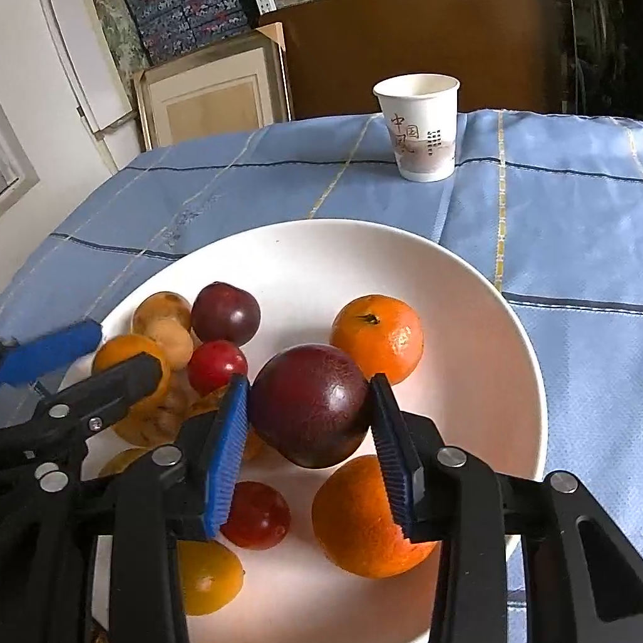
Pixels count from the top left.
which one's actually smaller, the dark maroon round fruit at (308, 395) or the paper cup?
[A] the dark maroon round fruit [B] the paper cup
A
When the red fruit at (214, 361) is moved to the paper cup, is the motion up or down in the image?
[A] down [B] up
B
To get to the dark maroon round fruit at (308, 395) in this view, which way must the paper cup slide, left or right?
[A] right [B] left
B
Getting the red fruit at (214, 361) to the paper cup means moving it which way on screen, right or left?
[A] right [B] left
A
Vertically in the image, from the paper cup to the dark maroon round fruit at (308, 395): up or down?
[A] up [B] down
B
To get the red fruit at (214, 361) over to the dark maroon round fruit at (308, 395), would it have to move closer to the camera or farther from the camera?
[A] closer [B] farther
A
